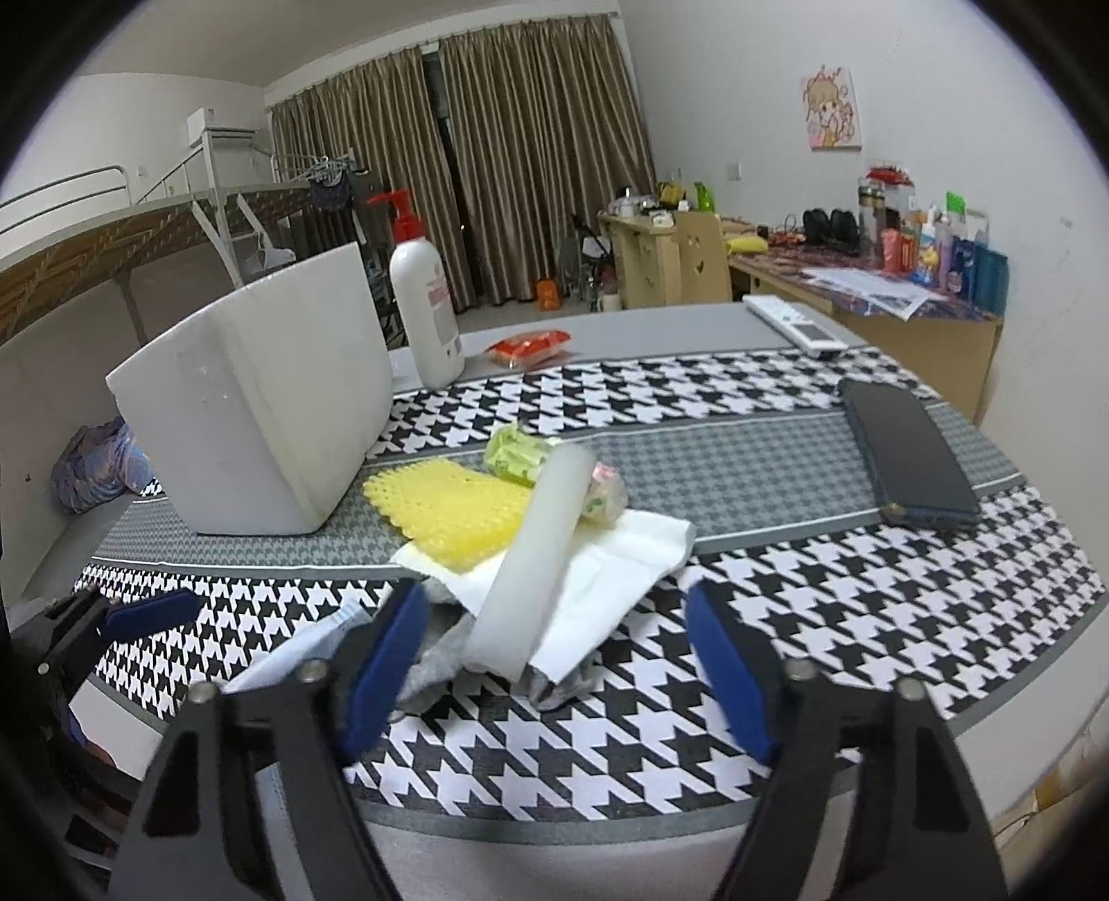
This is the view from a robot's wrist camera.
To increase the gap between the green packet at pixel x=518, y=455 and the black phone by moving only the green packet at pixel x=518, y=455, do I sweep it right or left in the image?
A: left B: right
Answer: A
Should a gripper that must stay clear of the green packet at pixel x=518, y=455 avoid moving left from the black phone, as seen by the camera?
A: no B: yes
Answer: B
